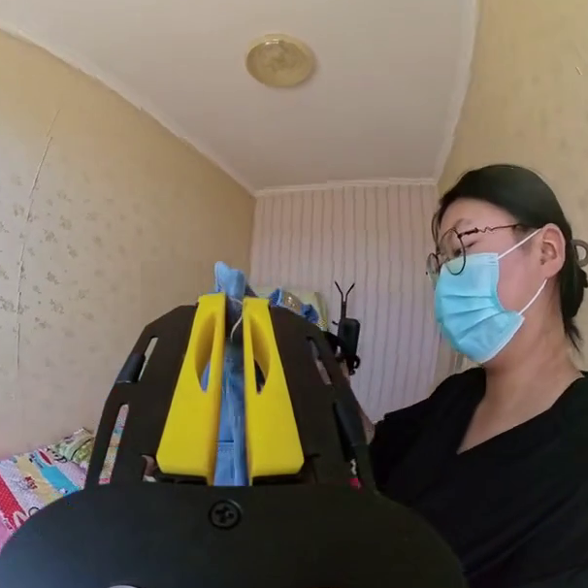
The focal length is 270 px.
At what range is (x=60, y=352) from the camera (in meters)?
1.20

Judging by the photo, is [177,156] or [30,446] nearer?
[30,446]

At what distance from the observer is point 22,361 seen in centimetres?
96.7

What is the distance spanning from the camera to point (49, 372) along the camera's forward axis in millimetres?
1117

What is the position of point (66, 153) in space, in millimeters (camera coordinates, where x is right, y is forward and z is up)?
(-1344, 1154, 900)

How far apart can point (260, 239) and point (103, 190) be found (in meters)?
1.91

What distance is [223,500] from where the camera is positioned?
4.6 centimetres

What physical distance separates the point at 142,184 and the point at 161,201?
0.723 feet

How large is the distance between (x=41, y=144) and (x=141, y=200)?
839 millimetres

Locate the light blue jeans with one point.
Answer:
[231, 408]

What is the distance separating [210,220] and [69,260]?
1.41 m

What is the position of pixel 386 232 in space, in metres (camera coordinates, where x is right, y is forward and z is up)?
(0.951, 2.696, 0.614)

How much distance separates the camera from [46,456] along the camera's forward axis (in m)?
0.94

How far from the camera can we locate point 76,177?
1241 millimetres

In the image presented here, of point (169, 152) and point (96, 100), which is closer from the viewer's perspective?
point (96, 100)

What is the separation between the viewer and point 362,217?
277.6cm

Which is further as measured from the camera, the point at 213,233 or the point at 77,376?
the point at 213,233

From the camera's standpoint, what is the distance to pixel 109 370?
1.51 metres
